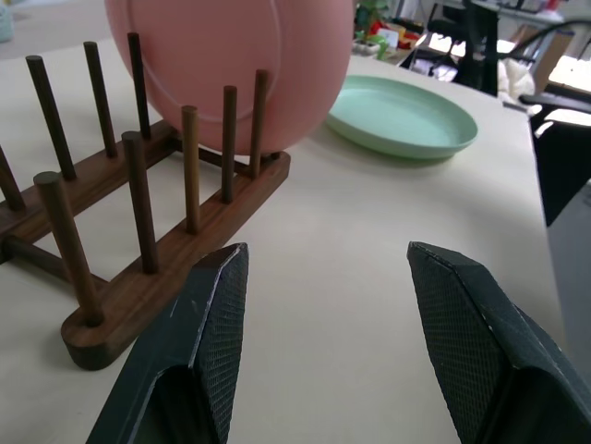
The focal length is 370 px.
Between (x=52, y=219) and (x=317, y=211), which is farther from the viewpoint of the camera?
(x=317, y=211)

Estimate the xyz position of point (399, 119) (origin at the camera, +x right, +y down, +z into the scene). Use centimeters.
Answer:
(12.9, -13.0, 45.3)

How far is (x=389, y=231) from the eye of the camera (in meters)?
0.28

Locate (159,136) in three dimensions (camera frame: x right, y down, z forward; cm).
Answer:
(-11.2, -7.2, 30.0)

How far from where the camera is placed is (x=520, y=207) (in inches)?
13.43

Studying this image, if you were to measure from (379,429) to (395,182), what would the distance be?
225 mm

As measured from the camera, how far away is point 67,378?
6.28 inches

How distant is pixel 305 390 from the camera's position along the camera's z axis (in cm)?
17.0

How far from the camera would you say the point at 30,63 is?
0.630ft

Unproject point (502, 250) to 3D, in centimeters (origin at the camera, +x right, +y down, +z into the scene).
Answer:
(16.3, 2.0, 28.5)

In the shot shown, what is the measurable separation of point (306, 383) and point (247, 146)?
0.17 meters

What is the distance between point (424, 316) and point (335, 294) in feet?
0.41

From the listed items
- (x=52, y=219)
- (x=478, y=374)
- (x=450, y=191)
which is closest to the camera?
(x=478, y=374)

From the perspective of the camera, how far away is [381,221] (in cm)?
28.6

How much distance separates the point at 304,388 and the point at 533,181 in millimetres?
353

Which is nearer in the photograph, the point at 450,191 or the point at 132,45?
the point at 132,45

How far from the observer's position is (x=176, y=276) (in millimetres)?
195

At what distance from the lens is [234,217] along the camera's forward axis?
9.57 inches

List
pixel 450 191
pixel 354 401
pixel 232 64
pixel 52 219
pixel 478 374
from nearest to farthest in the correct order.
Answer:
pixel 478 374
pixel 52 219
pixel 354 401
pixel 232 64
pixel 450 191

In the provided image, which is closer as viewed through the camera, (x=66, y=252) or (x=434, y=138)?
(x=66, y=252)

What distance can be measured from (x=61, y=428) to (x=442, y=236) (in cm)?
26.1

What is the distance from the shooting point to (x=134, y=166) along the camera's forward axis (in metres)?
0.15

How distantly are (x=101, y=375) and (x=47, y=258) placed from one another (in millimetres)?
74
